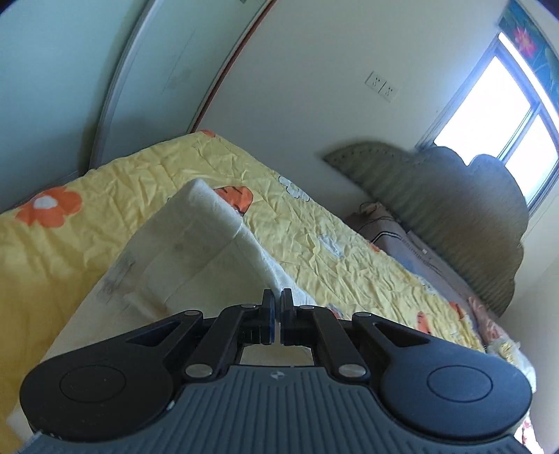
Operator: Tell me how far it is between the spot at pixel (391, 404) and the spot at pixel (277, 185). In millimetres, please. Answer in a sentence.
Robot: The actual distance between the spot at pixel (391, 404) and the spot at pixel (277, 185) is close to 641 mm.
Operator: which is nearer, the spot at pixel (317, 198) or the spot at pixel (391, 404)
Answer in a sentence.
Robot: Between the spot at pixel (317, 198) and the spot at pixel (391, 404), the one closer to the camera is the spot at pixel (391, 404).
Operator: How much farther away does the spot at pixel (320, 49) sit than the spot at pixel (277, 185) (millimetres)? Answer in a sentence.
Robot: The depth of the spot at pixel (320, 49) minus the depth of the spot at pixel (277, 185) comes out to 443 mm.
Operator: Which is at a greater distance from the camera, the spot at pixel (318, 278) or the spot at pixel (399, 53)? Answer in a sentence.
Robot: Of the spot at pixel (318, 278) and the spot at pixel (399, 53), the one sitting further away is the spot at pixel (399, 53).
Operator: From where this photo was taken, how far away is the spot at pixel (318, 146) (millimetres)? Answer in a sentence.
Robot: The camera sees the spot at pixel (318, 146) at a depth of 1370 mm.
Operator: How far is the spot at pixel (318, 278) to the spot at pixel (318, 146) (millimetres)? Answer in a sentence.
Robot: The direct distance between the spot at pixel (318, 278) and the spot at pixel (318, 146) works out to 1070 mm.
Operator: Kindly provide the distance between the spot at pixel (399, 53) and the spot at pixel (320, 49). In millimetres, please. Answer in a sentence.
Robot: The real-world distance between the spot at pixel (399, 53) and the spot at pixel (320, 49) is approximately 437 mm.
